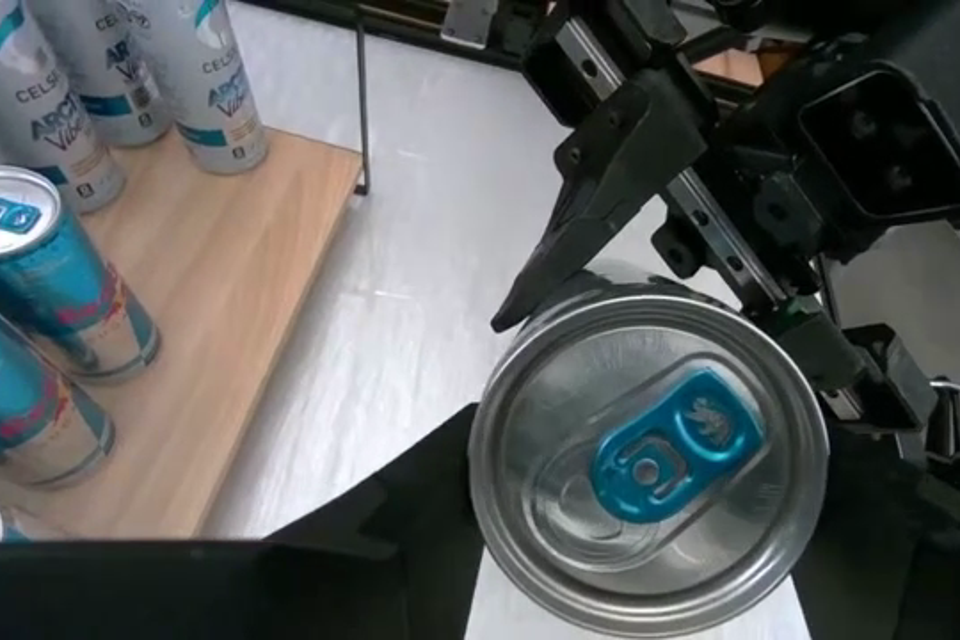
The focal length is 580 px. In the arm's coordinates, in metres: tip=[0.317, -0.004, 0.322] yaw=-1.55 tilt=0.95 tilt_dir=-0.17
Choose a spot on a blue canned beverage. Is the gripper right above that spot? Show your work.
Blue canned beverage: pixel (48, 425)
Going straight down, the gripper lands at: (614, 426)
Gap right in the picture ≈ -0.211 m
Gap up in the picture ≈ 0.066 m
Picture right, in the arm's axes = (cos(yaw), sin(yaw)) = (cos(-1.55), sin(-1.55)) = (0.021, -1.000)
Picture up, in the arm's axes = (-sin(yaw), cos(yaw)) = (1.000, 0.021)
Move = gap right · picture right + gap up · picture up = -0.211 · (0.021, -1.000) + 0.066 · (1.000, 0.021) = (0.062, 0.212) m
Goal = tip + move = (0.317, -0.004) + (0.062, 0.212) = (0.379, 0.208) m
Length of the move = √(0.062² + 0.212²) = 0.221 m
Lined up (within 0.02 m)? 0.221 ≥ 0.02, so no
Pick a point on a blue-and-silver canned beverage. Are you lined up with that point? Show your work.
Blue-and-silver canned beverage: pixel (178, 27)
Going straight down, the gripper lands at: (614, 426)
Gap right in the picture ≈ -0.208 m
Gap up in the picture ≈ 0.287 m
Picture right, in the arm's axes = (cos(yaw), sin(yaw)) = (cos(-1.55), sin(-1.55)) = (0.021, -1.000)
Picture up, in the arm's axes = (-sin(yaw), cos(yaw)) = (1.000, 0.021)
Move = gap right · picture right + gap up · picture up = -0.208 · (0.021, -1.000) + 0.287 · (1.000, 0.021) = (0.283, 0.214) m
Goal = tip + move = (0.317, -0.004) + (0.283, 0.214) = (0.600, 0.210) m
Length of the move = √(0.283² + 0.214²) = 0.355 m
Lined up (within 0.02 m)? 0.355 ≥ 0.02, so no
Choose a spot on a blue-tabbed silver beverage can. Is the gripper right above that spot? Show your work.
Blue-tabbed silver beverage can: pixel (88, 34)
Going straight down, the gripper lands at: (614, 426)
Gap right in the picture ≈ -0.275 m
Gap up in the picture ≈ 0.307 m
Picture right, in the arm's axes = (cos(yaw), sin(yaw)) = (cos(-1.55), sin(-1.55)) = (0.021, -1.000)
Picture up, in the arm's axes = (-sin(yaw), cos(yaw)) = (1.000, 0.021)
Move = gap right · picture right + gap up · picture up = -0.275 · (0.021, -1.000) + 0.307 · (1.000, 0.021) = (0.301, 0.281) m
Goal = tip + move = (0.317, -0.004) + (0.301, 0.281) = (0.618, 0.277) m
Length of the move = √(0.301² + 0.281²) = 0.412 m
Lined up (within 0.02 m)? 0.412 ≥ 0.02, so no
